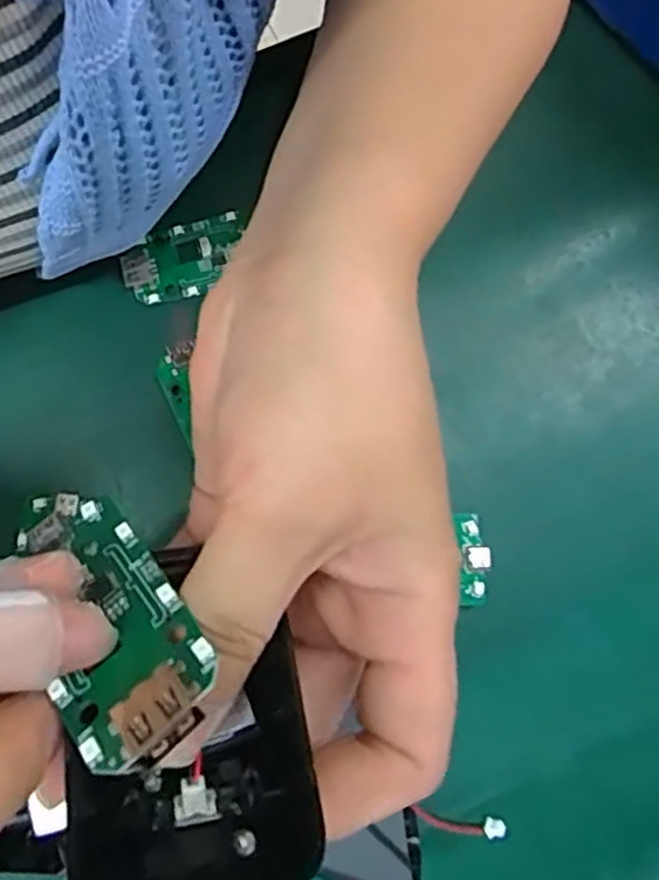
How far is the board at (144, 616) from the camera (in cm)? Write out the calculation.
Endpoints: (30, 501), (181, 741)
True span ≈ 5.8 cm
Span in pixels = √((181 − 30)² + (741 − 501)²) = 284 px
Focal length ≈ 740 px
Depth = focal length × true span / span in pixels = 740 × 5.8 / 284 = 15.1 cm
